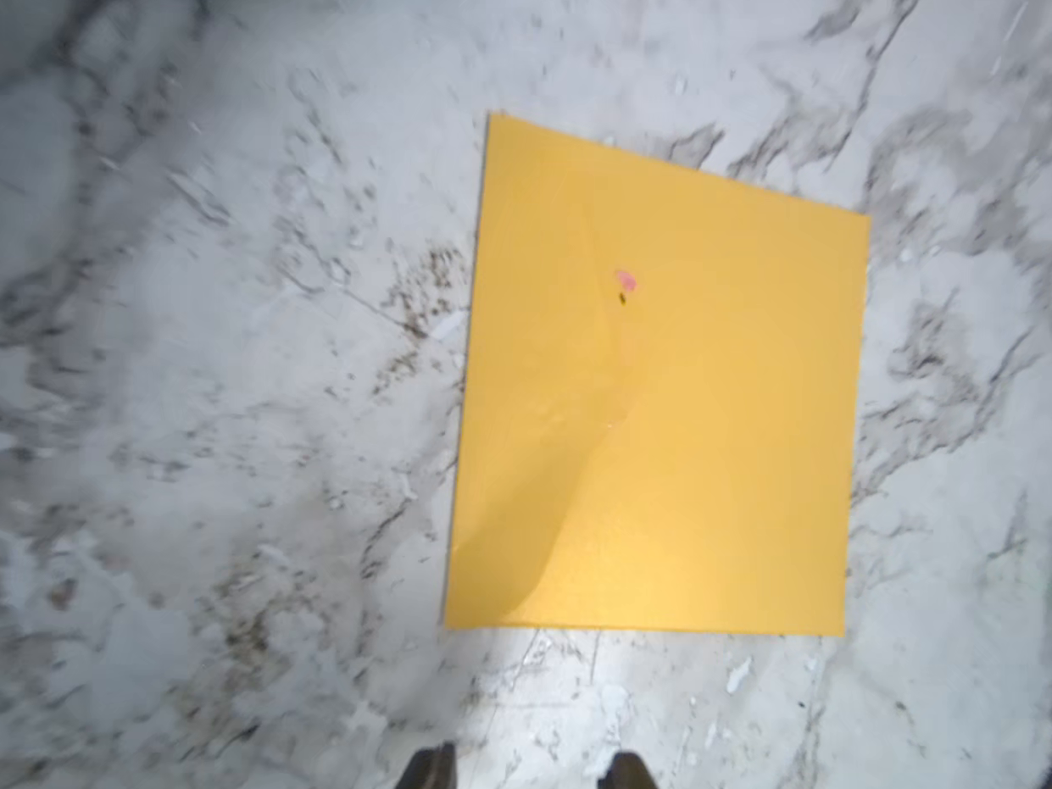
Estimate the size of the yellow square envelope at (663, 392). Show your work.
Physical size ≈ 10.8 cm
Edge pixels: (642, 630), (683, 168)
Size in the image = sqrt((683 - 642)^2 + (630 - 168)^2) = 464 px
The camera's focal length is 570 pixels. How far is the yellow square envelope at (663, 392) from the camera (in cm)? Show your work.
Distance from the camera = focal length * physical size / size in the image = 570 * 10.8 / 464 = 13.3 cm
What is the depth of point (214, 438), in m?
0.114
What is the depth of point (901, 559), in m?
0.162
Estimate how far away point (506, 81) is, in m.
0.132
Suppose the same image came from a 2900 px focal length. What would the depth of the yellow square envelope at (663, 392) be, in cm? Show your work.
Distance from the camera = focal length * physical size / size in the image = 2900 * 10.8 / 464 = 67.5 cm
